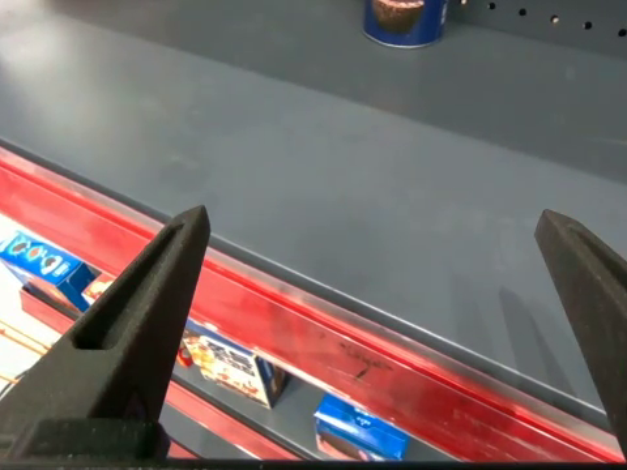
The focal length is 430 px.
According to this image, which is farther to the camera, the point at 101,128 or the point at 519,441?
the point at 101,128

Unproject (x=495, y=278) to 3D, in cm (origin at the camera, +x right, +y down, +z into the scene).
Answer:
(8.5, 2.0, 19.3)

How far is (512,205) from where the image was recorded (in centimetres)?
22.2

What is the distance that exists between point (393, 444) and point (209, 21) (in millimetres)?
416

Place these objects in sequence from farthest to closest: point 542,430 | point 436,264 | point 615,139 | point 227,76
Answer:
1. point 227,76
2. point 615,139
3. point 436,264
4. point 542,430

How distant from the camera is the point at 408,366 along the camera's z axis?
0.564 feet

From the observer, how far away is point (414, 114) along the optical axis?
0.917 ft

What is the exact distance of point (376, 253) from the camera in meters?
0.21

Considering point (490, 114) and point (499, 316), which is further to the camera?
point (490, 114)

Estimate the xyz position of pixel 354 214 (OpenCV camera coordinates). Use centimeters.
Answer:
(2.2, -1.1, 22.3)

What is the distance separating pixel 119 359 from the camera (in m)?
0.07

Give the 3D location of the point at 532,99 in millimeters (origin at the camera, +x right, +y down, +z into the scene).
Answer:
(154, -95, 287)

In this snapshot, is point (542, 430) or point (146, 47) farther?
point (146, 47)

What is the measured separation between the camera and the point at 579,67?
12.32 inches

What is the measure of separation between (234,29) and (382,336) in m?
0.30

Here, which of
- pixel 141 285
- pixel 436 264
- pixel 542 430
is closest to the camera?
pixel 141 285

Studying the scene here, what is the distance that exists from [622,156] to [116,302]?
28.4 centimetres

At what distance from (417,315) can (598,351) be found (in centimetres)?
9.5

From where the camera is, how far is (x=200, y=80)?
1.038 ft

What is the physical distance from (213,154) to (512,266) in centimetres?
17.8

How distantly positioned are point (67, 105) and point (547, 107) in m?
0.33

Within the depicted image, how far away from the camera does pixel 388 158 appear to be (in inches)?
9.92

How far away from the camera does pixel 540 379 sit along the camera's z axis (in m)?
0.16
